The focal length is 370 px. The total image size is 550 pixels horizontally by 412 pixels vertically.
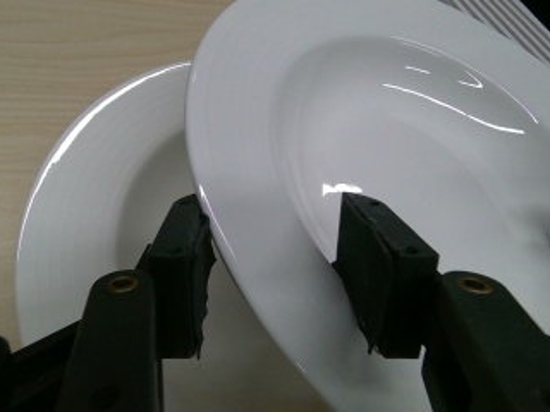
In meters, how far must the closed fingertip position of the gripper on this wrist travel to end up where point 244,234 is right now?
0.023

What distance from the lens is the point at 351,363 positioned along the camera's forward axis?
0.086 metres

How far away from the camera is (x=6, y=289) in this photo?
14.2 cm

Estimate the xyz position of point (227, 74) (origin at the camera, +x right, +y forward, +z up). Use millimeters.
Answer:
(-15, 115, 41)

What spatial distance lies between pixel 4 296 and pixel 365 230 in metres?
0.143

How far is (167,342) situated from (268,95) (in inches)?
3.31

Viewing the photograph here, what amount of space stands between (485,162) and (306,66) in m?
0.107

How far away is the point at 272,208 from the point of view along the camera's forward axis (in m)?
0.099

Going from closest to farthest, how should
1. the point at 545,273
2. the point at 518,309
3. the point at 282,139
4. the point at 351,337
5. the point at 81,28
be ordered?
the point at 518,309 → the point at 351,337 → the point at 282,139 → the point at 545,273 → the point at 81,28

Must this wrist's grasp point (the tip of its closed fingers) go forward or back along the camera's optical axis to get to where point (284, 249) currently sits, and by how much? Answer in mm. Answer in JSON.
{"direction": "back", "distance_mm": 18}

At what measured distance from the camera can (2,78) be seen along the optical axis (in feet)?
0.626

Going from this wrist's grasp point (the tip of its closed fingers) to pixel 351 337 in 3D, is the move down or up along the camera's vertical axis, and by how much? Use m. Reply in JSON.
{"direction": "down", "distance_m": 0.024}

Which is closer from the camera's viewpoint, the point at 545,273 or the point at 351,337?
the point at 351,337

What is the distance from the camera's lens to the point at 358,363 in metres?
0.087

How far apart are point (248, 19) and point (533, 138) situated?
0.152 m

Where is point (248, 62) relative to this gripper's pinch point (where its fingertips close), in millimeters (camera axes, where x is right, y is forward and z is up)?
(-10, 11, 56)

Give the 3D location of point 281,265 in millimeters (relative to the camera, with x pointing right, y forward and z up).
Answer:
(1, 94, -15)

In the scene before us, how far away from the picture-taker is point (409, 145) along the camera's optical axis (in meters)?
0.184

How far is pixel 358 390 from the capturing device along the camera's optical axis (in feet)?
0.276

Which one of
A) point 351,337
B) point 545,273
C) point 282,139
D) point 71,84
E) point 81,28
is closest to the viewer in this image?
point 351,337

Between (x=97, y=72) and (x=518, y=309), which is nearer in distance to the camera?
(x=518, y=309)

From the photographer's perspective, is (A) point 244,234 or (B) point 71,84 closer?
(A) point 244,234

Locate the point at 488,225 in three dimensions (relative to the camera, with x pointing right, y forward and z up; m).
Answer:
(0.100, 0.182, -0.009)

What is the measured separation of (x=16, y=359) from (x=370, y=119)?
0.163 metres

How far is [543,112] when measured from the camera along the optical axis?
0.640 feet

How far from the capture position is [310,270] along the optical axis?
9.6 cm
